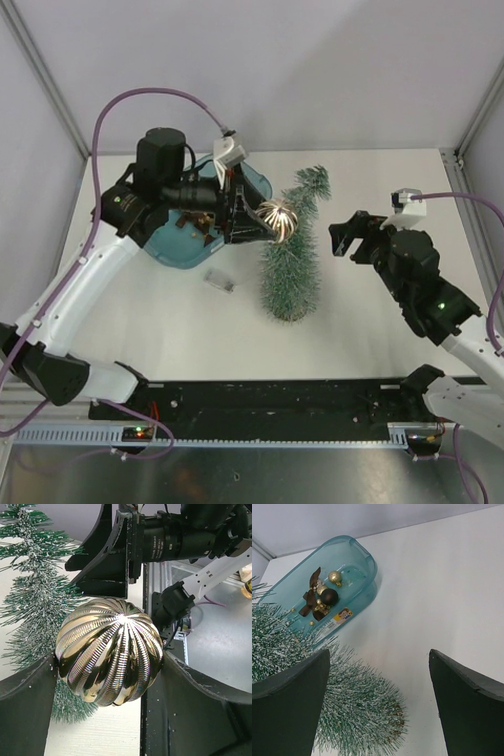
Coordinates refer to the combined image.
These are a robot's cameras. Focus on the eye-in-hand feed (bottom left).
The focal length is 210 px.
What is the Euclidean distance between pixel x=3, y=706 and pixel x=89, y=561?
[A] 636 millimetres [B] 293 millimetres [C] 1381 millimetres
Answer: B
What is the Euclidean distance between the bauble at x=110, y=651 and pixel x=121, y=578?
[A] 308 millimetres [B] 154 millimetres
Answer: B
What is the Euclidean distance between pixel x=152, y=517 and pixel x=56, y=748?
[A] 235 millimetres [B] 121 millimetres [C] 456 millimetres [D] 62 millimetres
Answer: C
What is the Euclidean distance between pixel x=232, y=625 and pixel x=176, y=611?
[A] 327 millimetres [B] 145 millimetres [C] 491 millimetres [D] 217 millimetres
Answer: A
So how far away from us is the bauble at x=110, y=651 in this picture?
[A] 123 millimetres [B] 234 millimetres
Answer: A
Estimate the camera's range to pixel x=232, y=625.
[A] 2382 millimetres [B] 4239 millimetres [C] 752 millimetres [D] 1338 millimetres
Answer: C
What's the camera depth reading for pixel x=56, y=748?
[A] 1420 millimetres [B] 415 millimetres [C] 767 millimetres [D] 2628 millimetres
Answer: B
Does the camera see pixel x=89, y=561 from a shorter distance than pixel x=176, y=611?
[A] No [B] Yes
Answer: B
